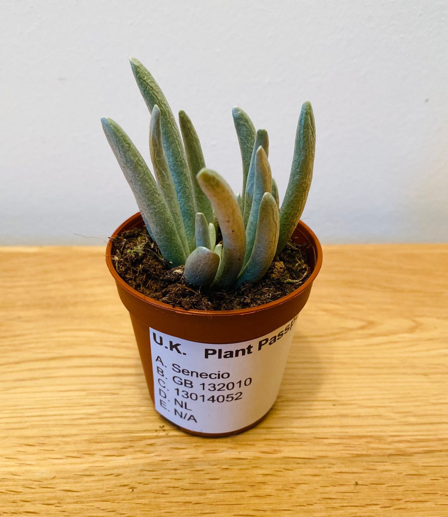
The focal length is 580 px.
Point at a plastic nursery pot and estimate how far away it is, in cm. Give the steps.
Location: (215, 352)
Endpoints: (145, 372), (294, 329)
Apparent size = sqrt((294 - 145)**2 + (372 - 329)**2) = 155 px
Physical size ~ 4.5 cm
Depth = focal length * physical size / apparent size = 580 * 4.5 / 155 = 16.8 cm
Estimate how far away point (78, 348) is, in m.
0.217
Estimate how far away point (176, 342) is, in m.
0.160
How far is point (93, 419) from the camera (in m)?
0.191
